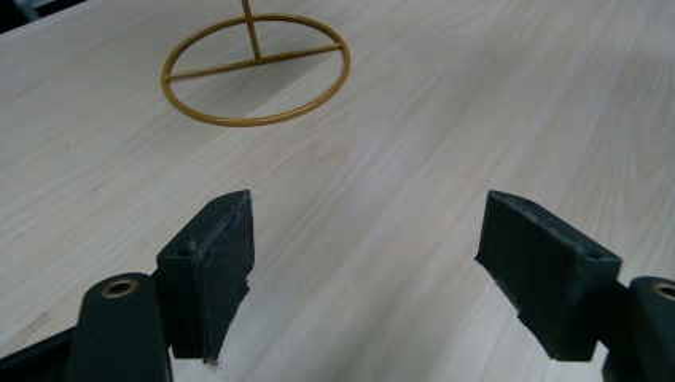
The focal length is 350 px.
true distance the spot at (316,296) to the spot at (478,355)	83 mm
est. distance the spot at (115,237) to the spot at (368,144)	170 mm
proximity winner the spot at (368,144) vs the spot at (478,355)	the spot at (478,355)
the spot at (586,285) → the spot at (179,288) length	81 mm
